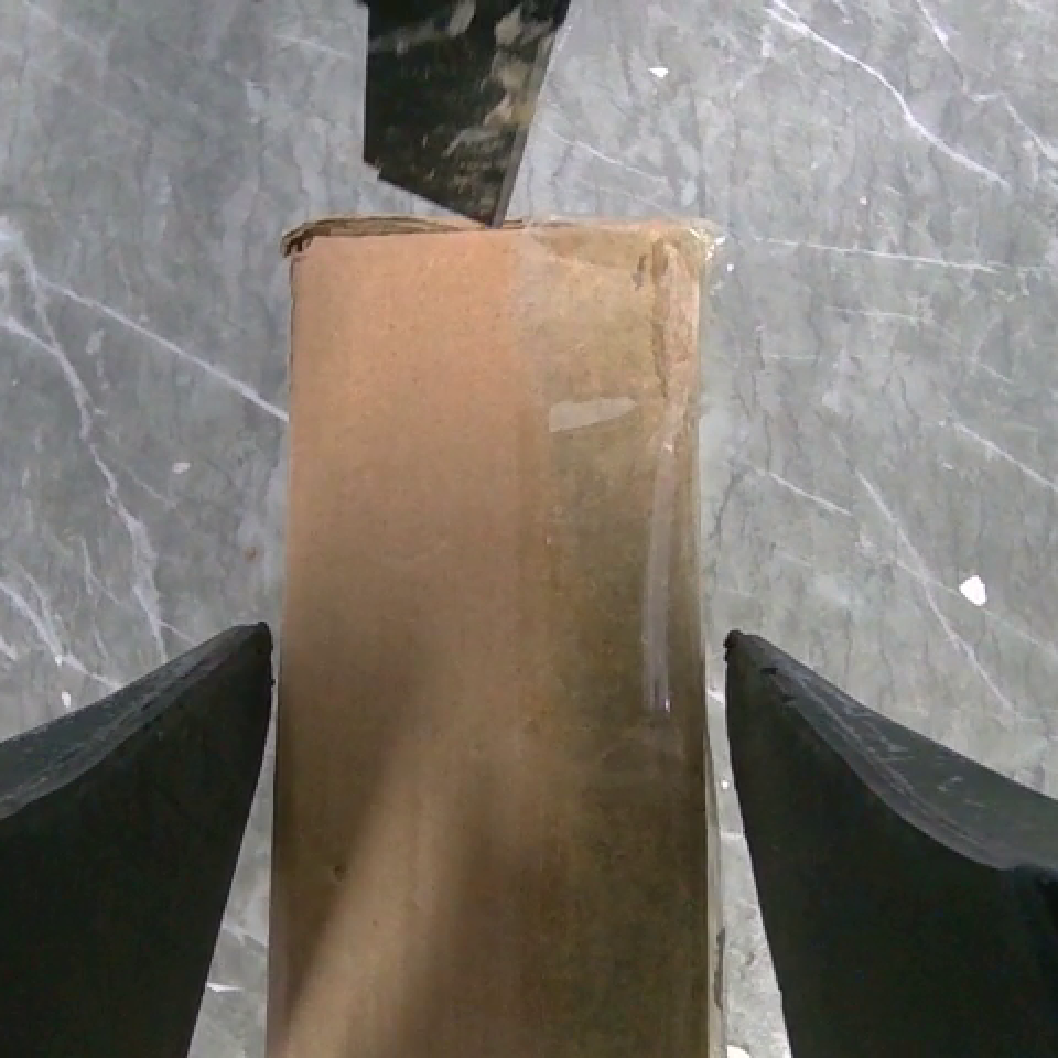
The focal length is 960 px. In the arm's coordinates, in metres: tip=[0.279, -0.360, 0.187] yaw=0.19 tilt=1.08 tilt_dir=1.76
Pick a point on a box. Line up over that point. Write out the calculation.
Box: pixel (494, 902)
Spot straight below the gripper: (496, 646)
Error right in the picture: about 0.000 m
Error up in the picture: about -0.035 m
Picture right, in the arm's axes = (cos(yaw), sin(yaw)) = (cos(0.19), sin(0.19)) = (0.982, 0.189)
Picture up, in the arm's axes = (-sin(yaw), cos(yaw)) = (-0.189, 0.982)
Move = error right * picture right + error up * picture up = 0.000 * (0.982, 0.189) + (-0.035) * (-0.189, 0.982) = (0.007, -0.034) m
New position = tip + move = (0.279, -0.360) + (0.007, -0.034) = (0.286, -0.394) m
Distance to move = sqrt(0.007^2 + (-0.034)^2) = 0.035 m
Lined up before the move (within 0.02 m)? 0.035 >= 0.02, so no
